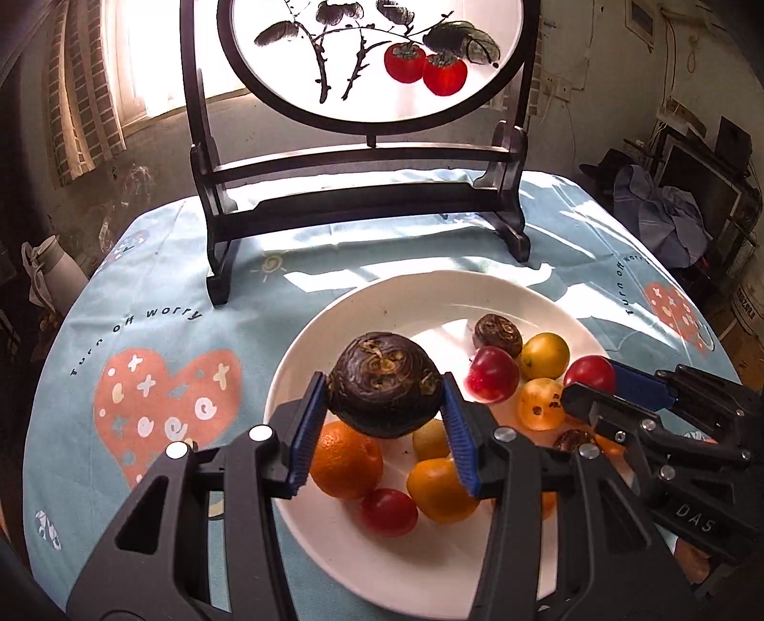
Is the dark chestnut too wide for the fingers, given they open to 70 millimetres? Write 1 for yes and 0 for no.
0
to bring the dark chestnut to the white plate at (416, 296), closer to camera or farther from camera?
farther
